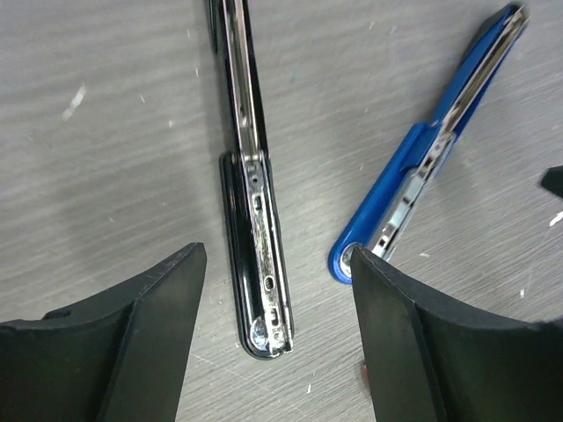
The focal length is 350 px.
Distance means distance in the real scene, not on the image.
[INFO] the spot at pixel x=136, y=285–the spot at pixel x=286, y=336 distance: 0.18 m
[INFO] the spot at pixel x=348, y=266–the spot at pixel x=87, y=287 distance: 0.19 m
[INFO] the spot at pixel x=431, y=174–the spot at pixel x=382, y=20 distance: 0.14 m
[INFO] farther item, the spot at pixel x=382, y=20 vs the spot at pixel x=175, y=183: The spot at pixel x=382, y=20
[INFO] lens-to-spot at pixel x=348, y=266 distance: 0.27 m
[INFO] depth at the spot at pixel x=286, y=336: 0.26 m
